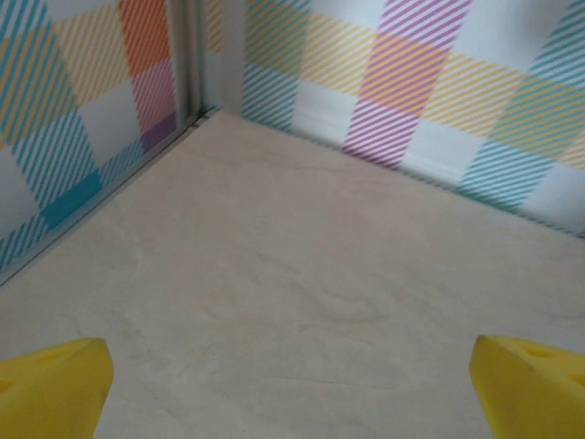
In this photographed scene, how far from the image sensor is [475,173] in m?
0.49

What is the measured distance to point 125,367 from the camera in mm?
286

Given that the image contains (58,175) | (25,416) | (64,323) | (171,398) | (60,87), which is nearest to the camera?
(25,416)

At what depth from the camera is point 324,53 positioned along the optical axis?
470mm

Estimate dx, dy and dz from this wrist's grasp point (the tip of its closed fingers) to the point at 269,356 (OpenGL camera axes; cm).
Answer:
(-1.6, -8.1, -21.5)

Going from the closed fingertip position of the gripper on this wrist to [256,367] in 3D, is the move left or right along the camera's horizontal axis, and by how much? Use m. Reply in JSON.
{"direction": "left", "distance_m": 0.027}

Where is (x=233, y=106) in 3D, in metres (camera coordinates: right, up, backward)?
(-0.086, 0.183, -0.574)

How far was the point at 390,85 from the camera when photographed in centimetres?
46.3

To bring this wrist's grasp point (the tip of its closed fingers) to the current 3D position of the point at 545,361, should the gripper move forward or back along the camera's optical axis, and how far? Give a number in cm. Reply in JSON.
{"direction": "back", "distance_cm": 1.9}

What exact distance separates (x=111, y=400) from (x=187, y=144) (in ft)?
1.08

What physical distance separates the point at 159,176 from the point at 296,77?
234 mm

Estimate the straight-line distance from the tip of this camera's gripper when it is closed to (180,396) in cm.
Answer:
22.6

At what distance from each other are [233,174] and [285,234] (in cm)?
11.8

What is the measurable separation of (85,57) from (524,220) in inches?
22.47

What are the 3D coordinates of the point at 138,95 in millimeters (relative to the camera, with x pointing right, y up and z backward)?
(-200, 168, -478)

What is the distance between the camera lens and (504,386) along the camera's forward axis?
80 millimetres

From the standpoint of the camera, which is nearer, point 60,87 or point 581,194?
point 60,87

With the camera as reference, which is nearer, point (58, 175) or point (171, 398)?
point (171, 398)

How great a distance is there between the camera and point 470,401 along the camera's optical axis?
0.995ft

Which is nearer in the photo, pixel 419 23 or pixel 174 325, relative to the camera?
pixel 174 325

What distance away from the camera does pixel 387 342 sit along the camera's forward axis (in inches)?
13.05

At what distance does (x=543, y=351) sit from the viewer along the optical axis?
3.10 inches

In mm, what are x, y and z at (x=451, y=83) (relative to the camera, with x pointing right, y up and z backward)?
(200, 167, -435)

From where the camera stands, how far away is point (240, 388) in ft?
0.94

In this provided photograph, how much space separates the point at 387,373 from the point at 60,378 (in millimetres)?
290

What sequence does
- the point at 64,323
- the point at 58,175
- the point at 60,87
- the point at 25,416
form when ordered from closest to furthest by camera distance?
the point at 25,416 < the point at 64,323 < the point at 60,87 < the point at 58,175

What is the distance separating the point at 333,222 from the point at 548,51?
29.5 cm
